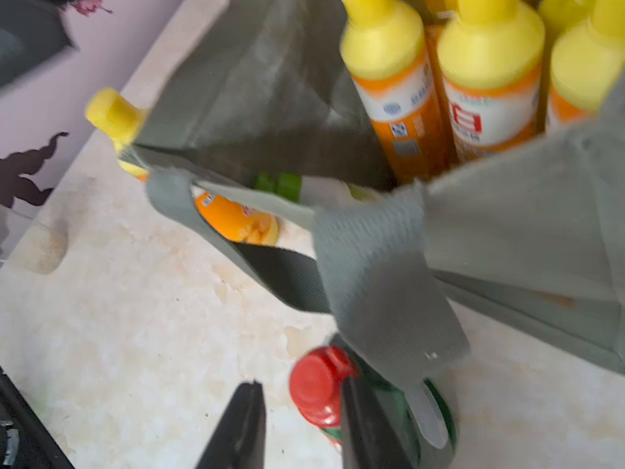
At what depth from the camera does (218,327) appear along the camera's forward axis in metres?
0.46

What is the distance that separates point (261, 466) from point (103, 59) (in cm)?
84.3

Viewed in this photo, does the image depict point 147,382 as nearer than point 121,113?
No

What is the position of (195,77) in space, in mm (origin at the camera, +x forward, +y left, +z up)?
(223, 69, 87)

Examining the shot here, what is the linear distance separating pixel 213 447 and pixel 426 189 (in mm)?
89

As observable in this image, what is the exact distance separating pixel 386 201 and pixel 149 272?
471 millimetres

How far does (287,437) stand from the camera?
0.38 meters

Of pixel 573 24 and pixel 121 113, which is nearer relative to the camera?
pixel 573 24

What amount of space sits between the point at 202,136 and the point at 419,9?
0.17m

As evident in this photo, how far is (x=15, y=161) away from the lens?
26.70 inches

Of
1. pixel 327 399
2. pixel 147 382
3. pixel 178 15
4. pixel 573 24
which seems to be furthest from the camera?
pixel 178 15

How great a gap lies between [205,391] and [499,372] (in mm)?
281

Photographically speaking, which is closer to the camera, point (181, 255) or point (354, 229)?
point (354, 229)

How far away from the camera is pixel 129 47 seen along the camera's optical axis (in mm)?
765

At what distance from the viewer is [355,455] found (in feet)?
0.27

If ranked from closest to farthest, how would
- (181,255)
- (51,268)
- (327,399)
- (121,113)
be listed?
(327,399), (121,113), (181,255), (51,268)

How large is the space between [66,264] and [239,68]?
508 millimetres

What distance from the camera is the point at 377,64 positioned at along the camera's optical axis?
0.785 feet

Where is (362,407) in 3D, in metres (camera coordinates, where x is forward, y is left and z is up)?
(0.087, -0.010, -0.032)

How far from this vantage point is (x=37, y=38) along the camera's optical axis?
13.3 centimetres

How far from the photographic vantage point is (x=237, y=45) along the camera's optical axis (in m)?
0.23

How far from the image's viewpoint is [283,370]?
1.338 feet

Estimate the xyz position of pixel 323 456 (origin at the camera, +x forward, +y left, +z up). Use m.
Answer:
(0.367, -0.008, -0.173)
